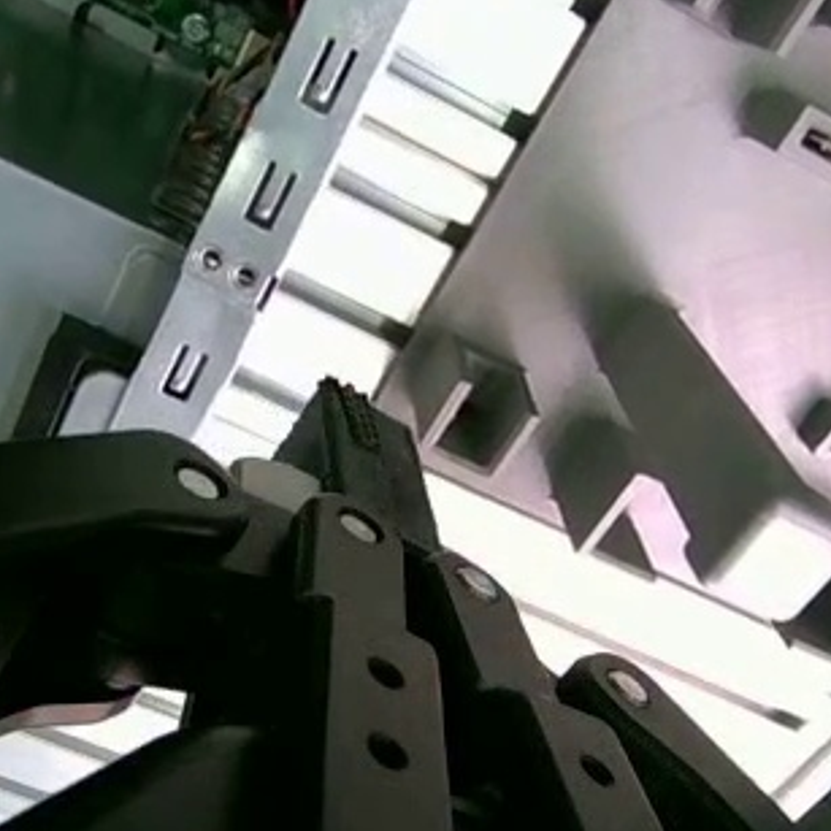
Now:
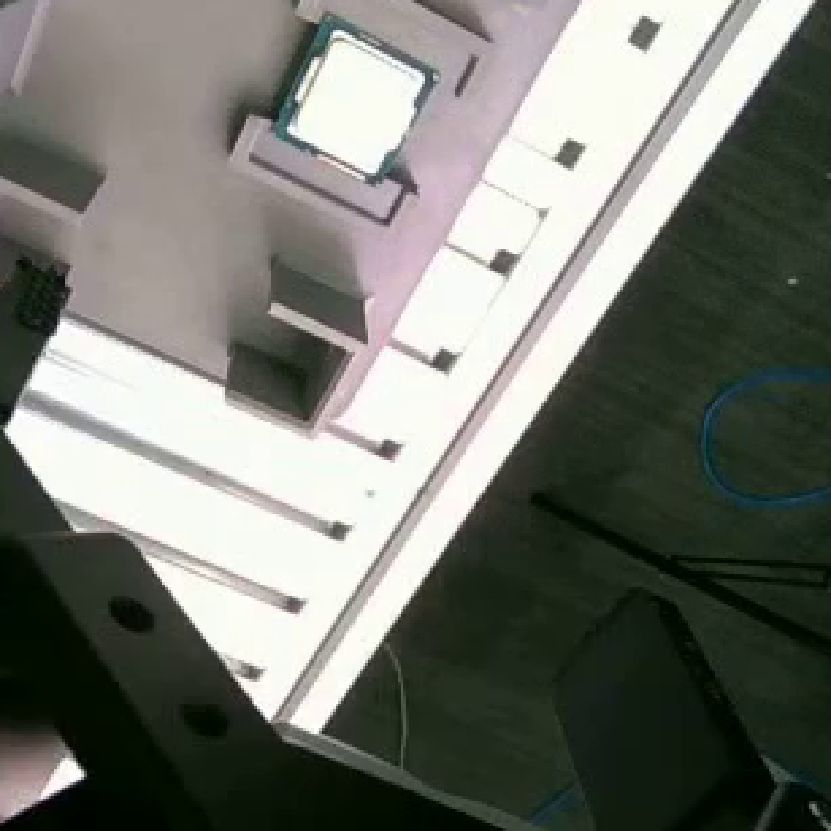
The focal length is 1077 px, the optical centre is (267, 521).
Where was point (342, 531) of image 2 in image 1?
[791, 721]
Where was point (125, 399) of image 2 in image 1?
[636, 619]
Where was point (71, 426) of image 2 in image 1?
[581, 639]
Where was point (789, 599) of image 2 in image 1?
out of view
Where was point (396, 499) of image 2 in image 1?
out of view
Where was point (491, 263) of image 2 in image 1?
out of view
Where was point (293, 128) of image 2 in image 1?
out of view
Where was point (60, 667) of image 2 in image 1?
on the gripper
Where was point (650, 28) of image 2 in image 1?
out of view
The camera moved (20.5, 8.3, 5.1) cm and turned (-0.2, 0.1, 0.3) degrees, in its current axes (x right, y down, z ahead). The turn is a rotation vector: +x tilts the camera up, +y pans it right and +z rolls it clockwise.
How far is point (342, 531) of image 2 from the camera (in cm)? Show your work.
Match in image 1: (791, 721)
Lens distortion: small
Corrected for the turn = (791, 721) rotated by (0.2, -0.1, -0.3) degrees = (789, 714)
Disparity in x = 789 - 342 = 447 px
Pixels from centre = 789 - 267 = 522 px
Depth = (focal length * move right - pixels from centre * move ahead) / disparity = (1077 * 20.5 - 522 * 5.1) / 447 = (22078.5 - 2662.2) / 447 = 19416.3 / 447 = 43.4 cm
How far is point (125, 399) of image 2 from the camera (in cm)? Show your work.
Match in image 1: (636, 619)
Lens distortion: small
Corrected for the turn = (636, 619) rotated by (0.2, -0.1, -0.3) degrees = (634, 613)
Disparity in x = 634 - 125 = 509 px
Pixels from centre = 634 - 267 = 367 px
Depth = (focal length * move right - pixels from centre * move ahead) / disparity = (1077 * 20.5 - 367 * 5.1) / 509 = (22078.5 - 1871.7) / 509 = 20206.8 / 509 = 39.7 cm
